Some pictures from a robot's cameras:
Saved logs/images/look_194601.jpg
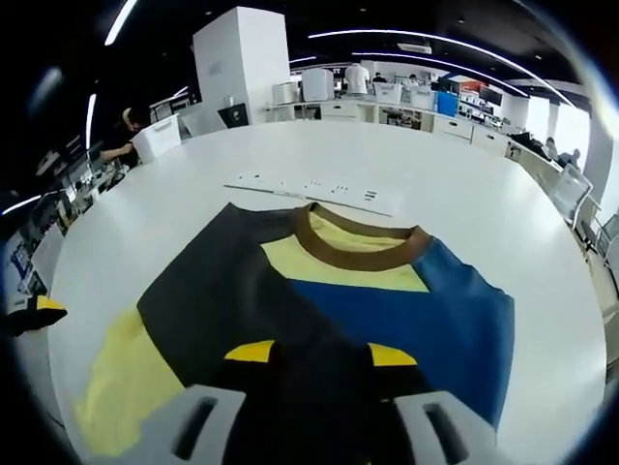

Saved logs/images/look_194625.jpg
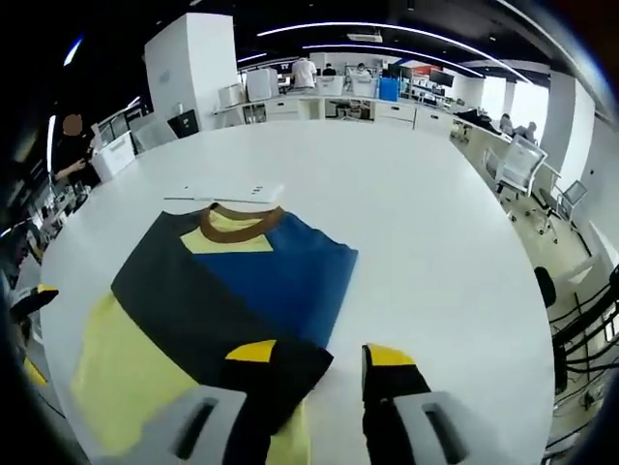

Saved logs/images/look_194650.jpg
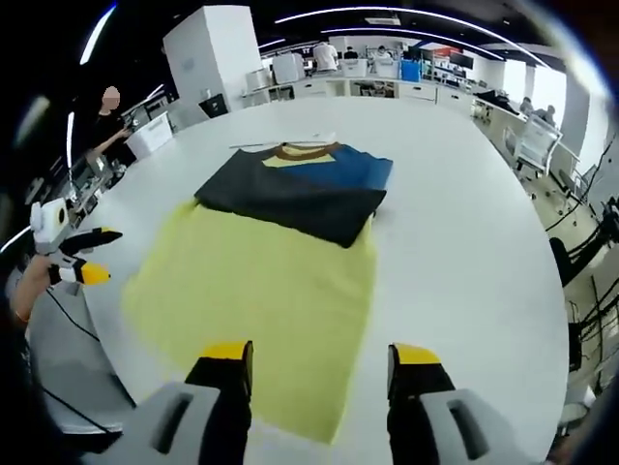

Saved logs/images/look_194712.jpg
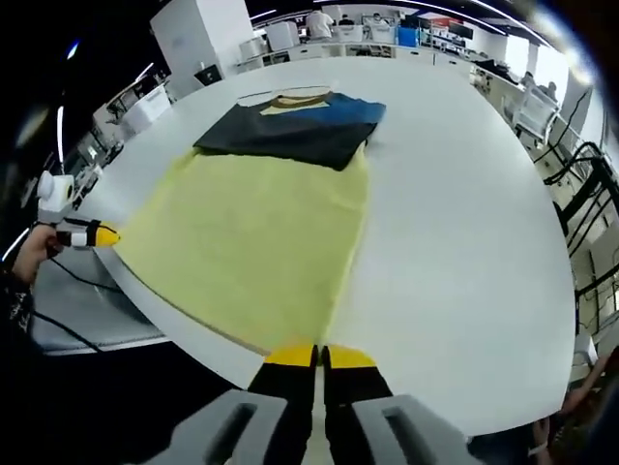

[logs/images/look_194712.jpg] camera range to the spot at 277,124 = 0.280 metres.
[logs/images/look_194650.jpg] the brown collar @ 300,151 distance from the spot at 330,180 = 0.140 metres.
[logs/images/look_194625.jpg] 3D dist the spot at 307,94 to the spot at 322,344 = 2.395 metres.
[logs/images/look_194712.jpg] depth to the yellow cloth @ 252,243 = 0.178 metres.
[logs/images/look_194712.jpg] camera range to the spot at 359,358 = 0.089 metres.
